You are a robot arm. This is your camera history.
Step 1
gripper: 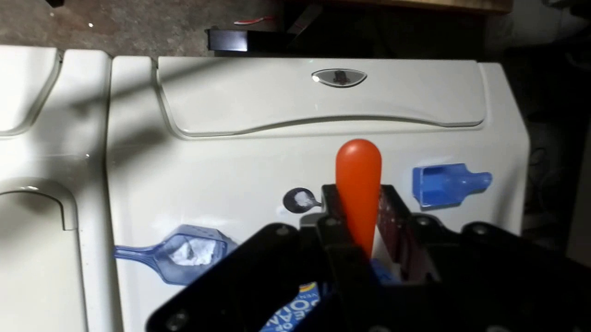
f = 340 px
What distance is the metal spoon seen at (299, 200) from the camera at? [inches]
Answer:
I'd say 20.1 in.
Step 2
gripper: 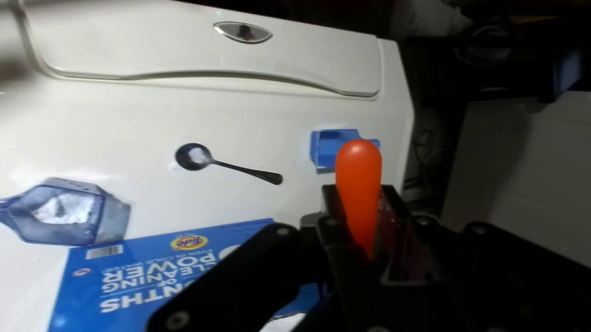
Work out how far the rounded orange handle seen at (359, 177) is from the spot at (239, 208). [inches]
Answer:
That's roughly 16.1 in.
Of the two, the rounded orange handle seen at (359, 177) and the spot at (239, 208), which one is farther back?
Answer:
Looks like the spot at (239, 208).
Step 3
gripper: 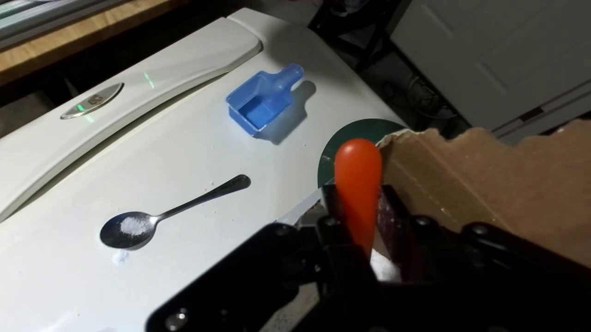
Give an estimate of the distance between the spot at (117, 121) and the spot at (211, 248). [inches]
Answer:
Around 8.1 in.
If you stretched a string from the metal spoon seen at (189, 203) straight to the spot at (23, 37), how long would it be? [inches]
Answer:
roughly 16.0 in
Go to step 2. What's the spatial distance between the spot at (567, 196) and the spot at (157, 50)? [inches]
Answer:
Just about 60.8 in.
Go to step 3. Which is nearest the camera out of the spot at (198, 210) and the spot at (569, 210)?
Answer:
Closer: the spot at (569, 210)
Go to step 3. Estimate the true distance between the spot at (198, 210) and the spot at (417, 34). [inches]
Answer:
Approximately 61.0 in.
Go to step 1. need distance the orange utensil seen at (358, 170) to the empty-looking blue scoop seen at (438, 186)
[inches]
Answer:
I'd say 17.7 in.
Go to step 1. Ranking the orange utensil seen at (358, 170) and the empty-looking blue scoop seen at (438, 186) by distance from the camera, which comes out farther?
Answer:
The empty-looking blue scoop.
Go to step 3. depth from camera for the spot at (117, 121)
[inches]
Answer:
The depth is 17.1 in.
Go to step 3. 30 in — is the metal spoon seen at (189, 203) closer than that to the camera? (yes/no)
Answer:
Yes.
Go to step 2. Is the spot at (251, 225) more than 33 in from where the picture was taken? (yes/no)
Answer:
No.
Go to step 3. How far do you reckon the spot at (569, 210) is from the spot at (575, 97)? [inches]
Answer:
It's about 57.7 in.
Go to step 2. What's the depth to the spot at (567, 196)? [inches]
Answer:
The spot at (567, 196) sits about 52.5 in away.
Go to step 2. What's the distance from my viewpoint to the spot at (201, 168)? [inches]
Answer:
Depth: 19.5 in.
